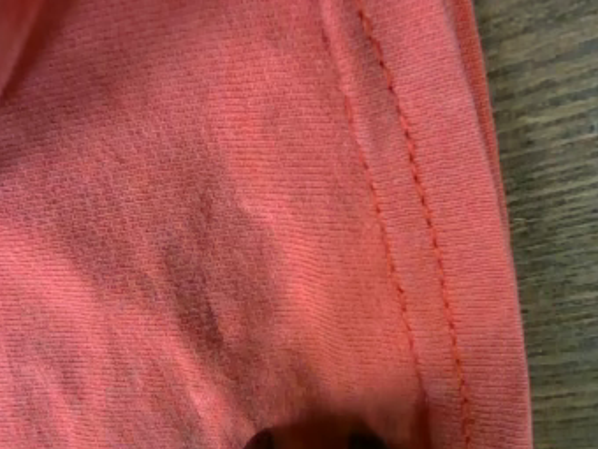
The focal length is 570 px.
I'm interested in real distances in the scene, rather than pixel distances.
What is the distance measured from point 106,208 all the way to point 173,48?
0.026 m

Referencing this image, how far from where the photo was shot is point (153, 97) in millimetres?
79

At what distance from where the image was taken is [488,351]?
80mm

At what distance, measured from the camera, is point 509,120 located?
0.071 metres

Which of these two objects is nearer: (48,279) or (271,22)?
(271,22)

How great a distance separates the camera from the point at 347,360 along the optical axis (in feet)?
0.280

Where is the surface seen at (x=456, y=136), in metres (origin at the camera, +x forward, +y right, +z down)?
(0.072, 0.020, -0.011)

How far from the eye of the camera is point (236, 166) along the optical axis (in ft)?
0.262

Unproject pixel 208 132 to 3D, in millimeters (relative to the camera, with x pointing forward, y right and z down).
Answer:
(79, -12, -12)

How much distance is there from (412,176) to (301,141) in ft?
0.051

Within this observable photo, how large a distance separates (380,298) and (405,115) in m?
0.026

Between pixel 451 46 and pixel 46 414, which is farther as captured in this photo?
pixel 46 414

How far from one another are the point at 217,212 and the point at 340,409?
0.036 m

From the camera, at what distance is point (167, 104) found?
0.260 feet

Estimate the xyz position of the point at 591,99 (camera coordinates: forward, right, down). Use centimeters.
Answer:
(6.8, 3.6, -1.5)

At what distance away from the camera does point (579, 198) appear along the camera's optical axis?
2.85 inches

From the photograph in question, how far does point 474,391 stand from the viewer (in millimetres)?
82

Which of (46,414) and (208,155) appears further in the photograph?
(46,414)

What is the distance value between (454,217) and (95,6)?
2.15 inches

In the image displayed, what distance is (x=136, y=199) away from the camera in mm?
85

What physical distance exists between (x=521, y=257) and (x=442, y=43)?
0.100 feet
